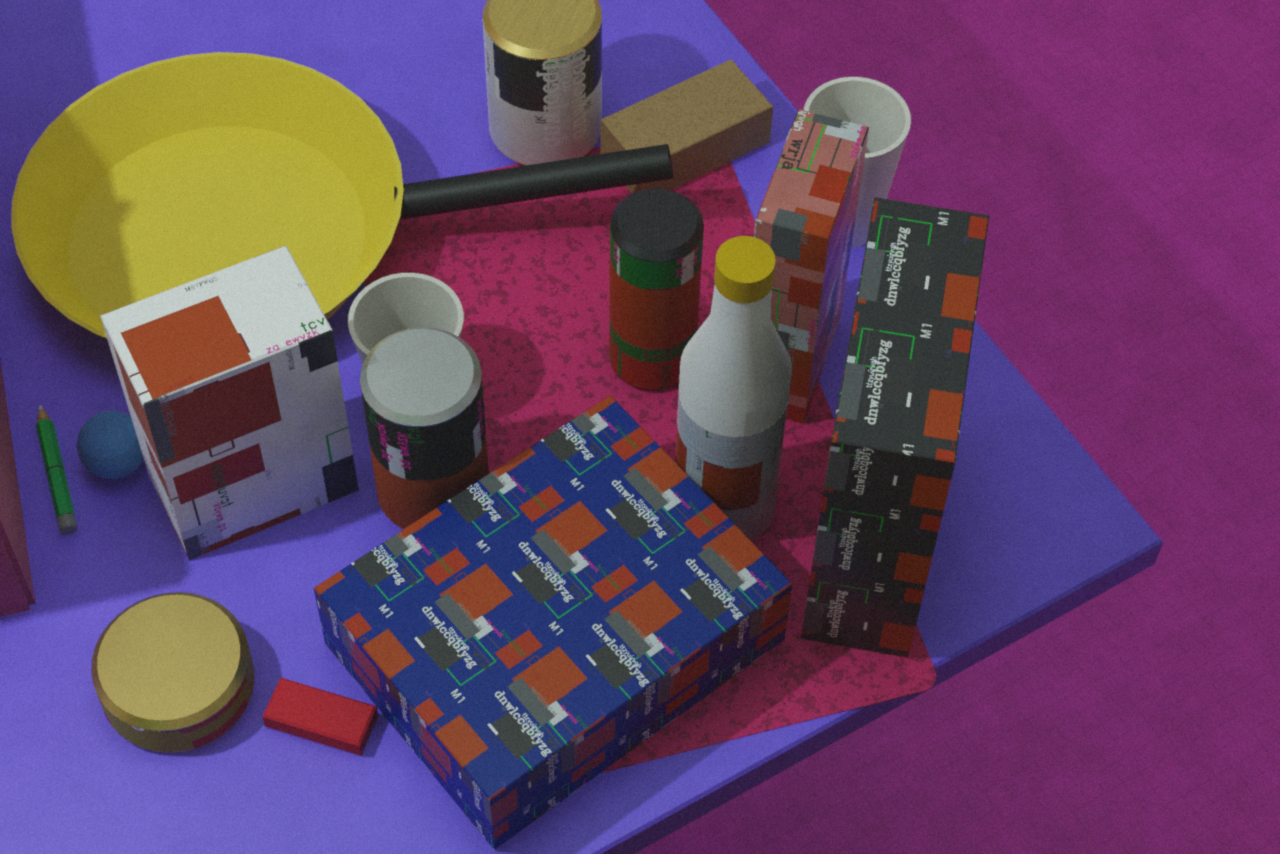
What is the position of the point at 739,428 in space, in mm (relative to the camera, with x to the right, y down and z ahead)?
(53, 1, 1207)

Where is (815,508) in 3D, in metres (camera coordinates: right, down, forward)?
(0.103, 0.048, 1.324)

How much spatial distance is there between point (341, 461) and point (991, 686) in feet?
3.59

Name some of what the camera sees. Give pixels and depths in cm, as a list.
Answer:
- block [320, 716]: 122.9 cm
- box [235, 400]: 120.2 cm

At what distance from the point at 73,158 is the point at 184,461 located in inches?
12.05

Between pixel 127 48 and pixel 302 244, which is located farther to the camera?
pixel 127 48

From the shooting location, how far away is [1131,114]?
265.2cm

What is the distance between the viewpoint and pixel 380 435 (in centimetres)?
123.3

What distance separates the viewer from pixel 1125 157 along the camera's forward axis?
2.62 meters

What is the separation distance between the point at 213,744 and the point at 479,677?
0.531 feet

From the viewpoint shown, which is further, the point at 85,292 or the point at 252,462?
the point at 85,292

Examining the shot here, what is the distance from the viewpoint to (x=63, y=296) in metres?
1.37

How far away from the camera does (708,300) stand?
140.9 cm

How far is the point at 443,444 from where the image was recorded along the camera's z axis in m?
1.23

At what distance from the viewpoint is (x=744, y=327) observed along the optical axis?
1.16m

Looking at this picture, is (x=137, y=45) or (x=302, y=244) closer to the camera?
(x=302, y=244)

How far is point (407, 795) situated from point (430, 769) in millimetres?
18

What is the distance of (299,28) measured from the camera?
1.53 meters
